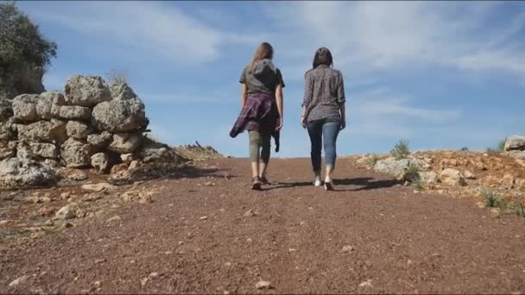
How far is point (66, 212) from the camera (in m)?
5.332
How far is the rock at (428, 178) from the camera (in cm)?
738.5
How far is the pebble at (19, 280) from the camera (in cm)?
330.3
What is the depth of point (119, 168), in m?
8.844
